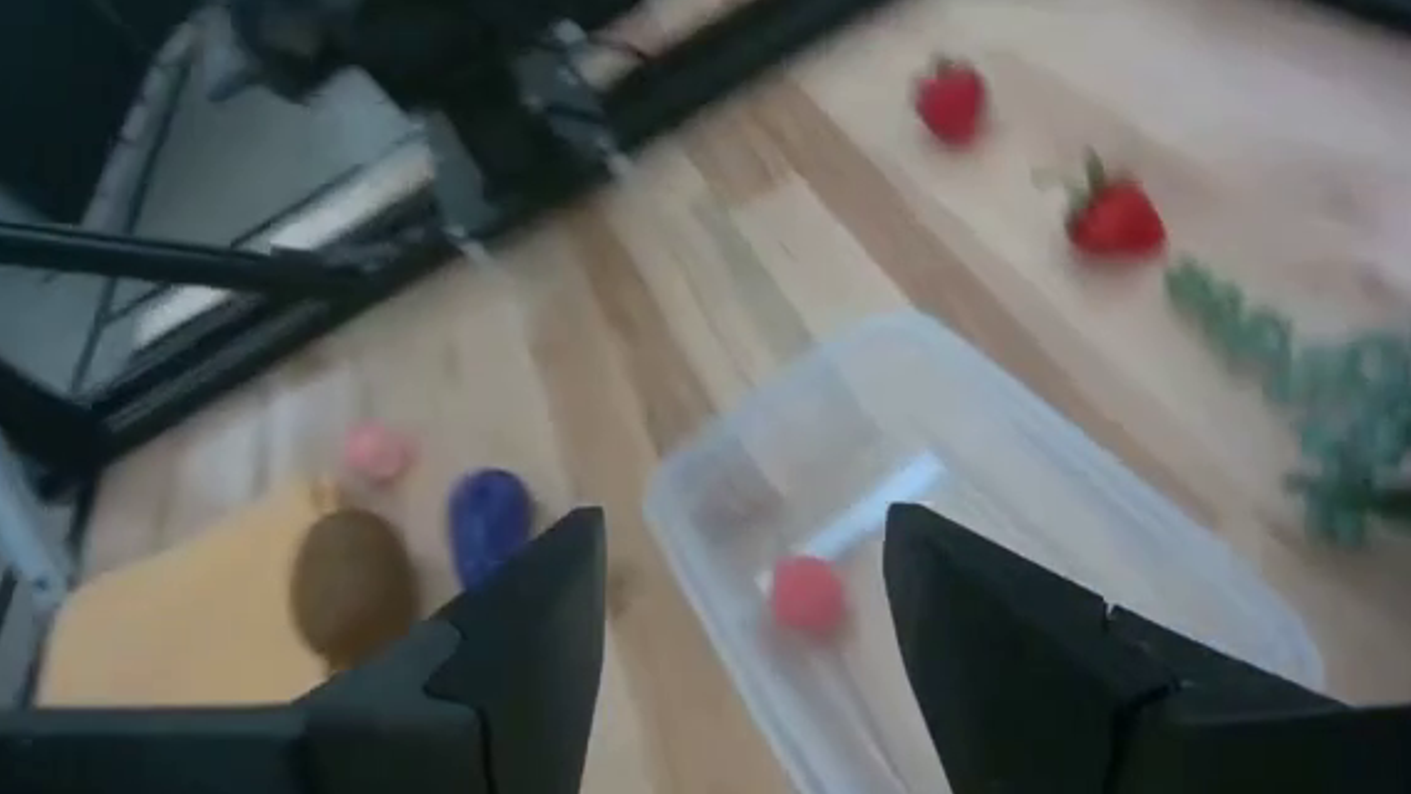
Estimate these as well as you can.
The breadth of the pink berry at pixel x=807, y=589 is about 2.5 centimeters.
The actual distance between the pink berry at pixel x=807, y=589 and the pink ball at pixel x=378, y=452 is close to 24.6 centimeters.
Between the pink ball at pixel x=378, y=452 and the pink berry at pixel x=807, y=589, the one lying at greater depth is the pink ball.
